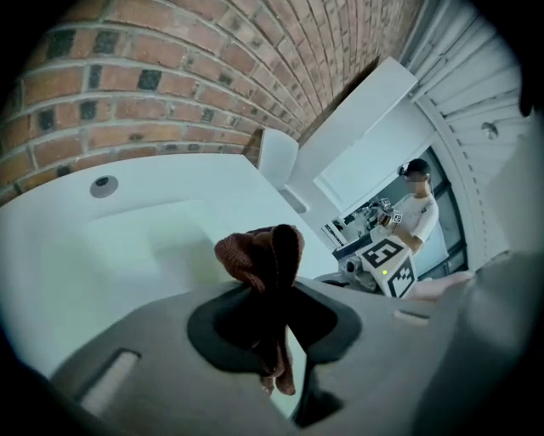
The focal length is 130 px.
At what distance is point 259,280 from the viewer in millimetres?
92

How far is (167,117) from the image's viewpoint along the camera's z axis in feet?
0.672

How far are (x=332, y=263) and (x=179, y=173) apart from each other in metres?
0.558

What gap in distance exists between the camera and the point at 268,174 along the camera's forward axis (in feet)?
2.172

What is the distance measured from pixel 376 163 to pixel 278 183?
1.787 m

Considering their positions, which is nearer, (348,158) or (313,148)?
(313,148)

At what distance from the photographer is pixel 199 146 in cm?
35.5

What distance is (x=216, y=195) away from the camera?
0.980 feet

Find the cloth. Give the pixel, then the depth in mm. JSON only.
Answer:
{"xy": [262, 253], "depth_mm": 97}

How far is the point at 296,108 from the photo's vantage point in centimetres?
53.6

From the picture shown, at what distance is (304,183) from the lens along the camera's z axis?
96.7cm

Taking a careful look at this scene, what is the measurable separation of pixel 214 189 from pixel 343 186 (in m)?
2.073

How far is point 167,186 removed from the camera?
224 millimetres

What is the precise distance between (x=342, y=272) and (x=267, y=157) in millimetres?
550

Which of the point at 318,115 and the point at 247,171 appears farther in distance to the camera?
the point at 318,115

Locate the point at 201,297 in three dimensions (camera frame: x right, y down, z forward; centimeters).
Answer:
(-4.3, 5.1, 6.5)

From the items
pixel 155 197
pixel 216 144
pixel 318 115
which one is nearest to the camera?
pixel 155 197

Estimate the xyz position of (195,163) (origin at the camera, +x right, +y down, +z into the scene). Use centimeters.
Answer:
(-21.2, -14.3, 31.2)
